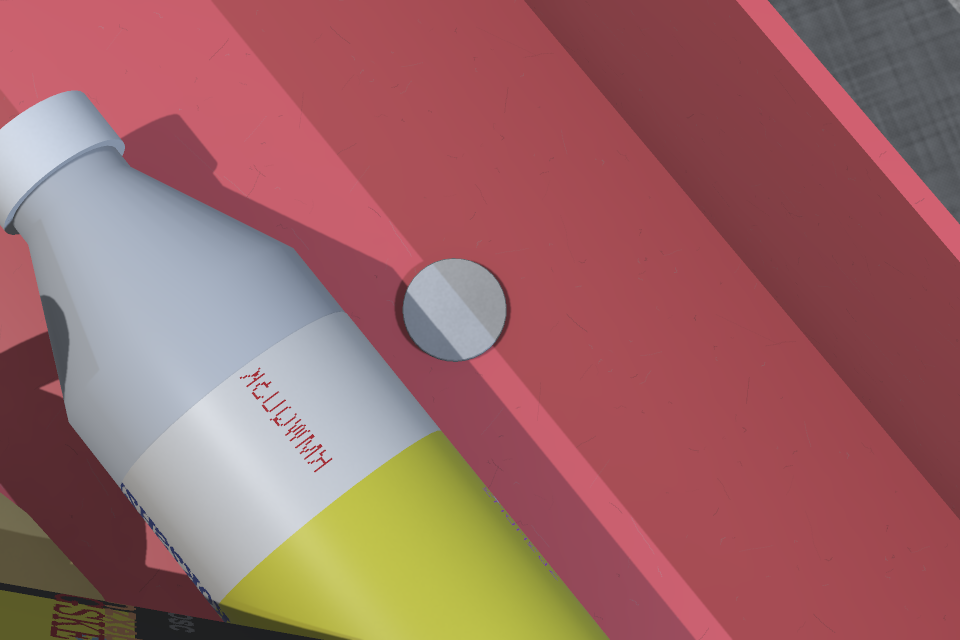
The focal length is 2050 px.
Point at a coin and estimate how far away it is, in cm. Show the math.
Location: (454, 309)
Opposite edges: (403, 310), (506, 310)
Apparent size = 506 - 403 = 103 px
Physical size ≈ 2.2 cm
Depth = focal length · physical size / apparent size = 2050 · 2.2 / 103 = 43.8 cm
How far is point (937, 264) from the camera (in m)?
0.34
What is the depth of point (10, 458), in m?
0.44
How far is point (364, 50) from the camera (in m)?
0.45
